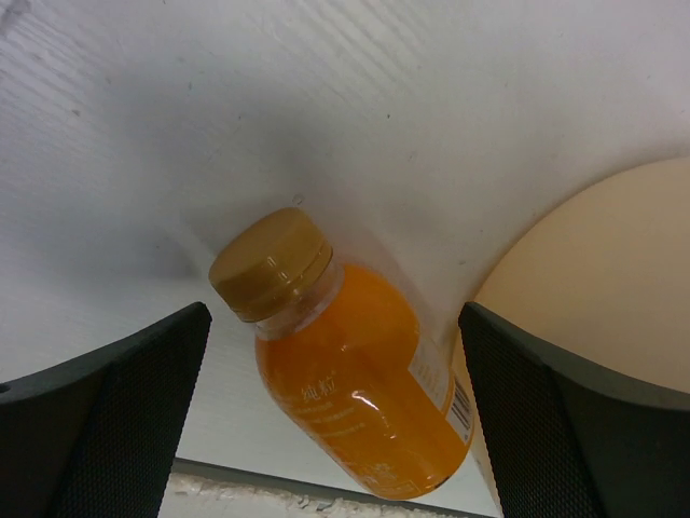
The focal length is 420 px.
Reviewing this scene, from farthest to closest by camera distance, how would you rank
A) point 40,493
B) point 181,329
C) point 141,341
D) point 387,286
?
point 387,286 > point 181,329 > point 141,341 > point 40,493

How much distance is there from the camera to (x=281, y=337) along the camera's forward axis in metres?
0.138

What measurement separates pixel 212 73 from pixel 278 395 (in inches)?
4.20

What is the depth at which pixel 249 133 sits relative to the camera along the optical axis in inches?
5.53

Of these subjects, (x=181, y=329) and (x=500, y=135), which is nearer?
(x=181, y=329)

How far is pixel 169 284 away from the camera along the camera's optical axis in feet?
0.524

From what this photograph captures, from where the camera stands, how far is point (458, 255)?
19.3 cm

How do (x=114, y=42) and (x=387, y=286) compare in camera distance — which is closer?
(x=114, y=42)

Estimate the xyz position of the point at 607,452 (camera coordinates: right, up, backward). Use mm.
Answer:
(40, -29, -64)

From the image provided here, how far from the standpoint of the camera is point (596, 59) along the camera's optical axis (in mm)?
163

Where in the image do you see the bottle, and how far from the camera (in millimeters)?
[350, 378], 136 millimeters

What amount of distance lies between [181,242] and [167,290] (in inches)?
0.86

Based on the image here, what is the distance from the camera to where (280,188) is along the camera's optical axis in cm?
15.3

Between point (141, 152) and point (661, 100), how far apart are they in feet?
0.694

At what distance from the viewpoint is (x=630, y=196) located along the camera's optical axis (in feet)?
0.597

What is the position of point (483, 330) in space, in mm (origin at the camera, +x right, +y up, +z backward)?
(39, -20, -125)

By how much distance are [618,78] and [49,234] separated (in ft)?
0.728

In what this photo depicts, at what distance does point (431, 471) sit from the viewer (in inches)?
6.14
